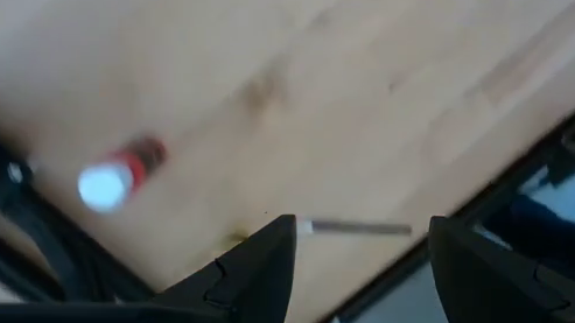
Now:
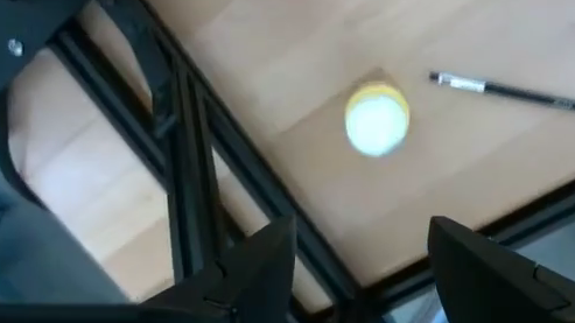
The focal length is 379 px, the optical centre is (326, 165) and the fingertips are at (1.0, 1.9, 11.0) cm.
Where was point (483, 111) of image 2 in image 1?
[317, 242]
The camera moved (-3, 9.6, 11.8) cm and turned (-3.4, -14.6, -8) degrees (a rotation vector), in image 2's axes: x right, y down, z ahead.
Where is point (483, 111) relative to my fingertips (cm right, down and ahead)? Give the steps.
Match in image 1: (317, 242)
Lens distortion: small
Without the rotation = (317, 242) rotated by (3.4, 14.6, 8) degrees = (405, 225)
Shift in y = 225 - 111 = 114 px
Pixels from centre = 225 - 165 = 60 px
Depth = (focal length · move down - pixels from centre · move ahead) / shift = (379 · 9.6 - 60 · 11.8) / 114 = (3638.4 - 708) / 114 = 2930.4 / 114 = 25.7 cm
Right of the camera = (x - centre x) · depth / focal length = (483 - 326) · 25.7 / 379 = 10.6 cm
Down from the camera = (y - centre y) · depth / focal length = (111 - 165) · 25.7 / 379 = -3.7 cm
Offset = (right, down, depth) - fingertips = (10.6, -3.7, 25.7) - (1.0, 1.9, 11.0) = (9.6, -5.6, 14.7) cm
Between the fingers? no
